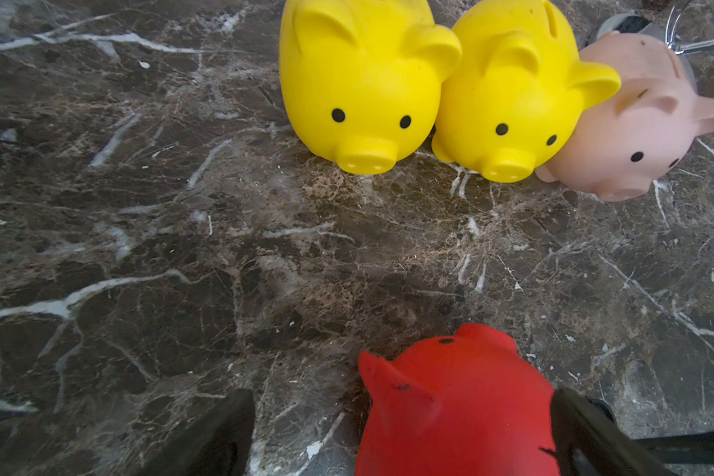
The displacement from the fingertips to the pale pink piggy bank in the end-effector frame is 15.8 cm to the right, 5.4 cm up and 14.6 cm forward.
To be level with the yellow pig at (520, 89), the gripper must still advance 12.7 cm.
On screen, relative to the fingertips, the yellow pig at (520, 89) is higher.
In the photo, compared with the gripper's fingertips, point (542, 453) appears lower.
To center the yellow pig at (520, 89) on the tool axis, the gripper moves 6.9 cm to the right and 8.2 cm up.
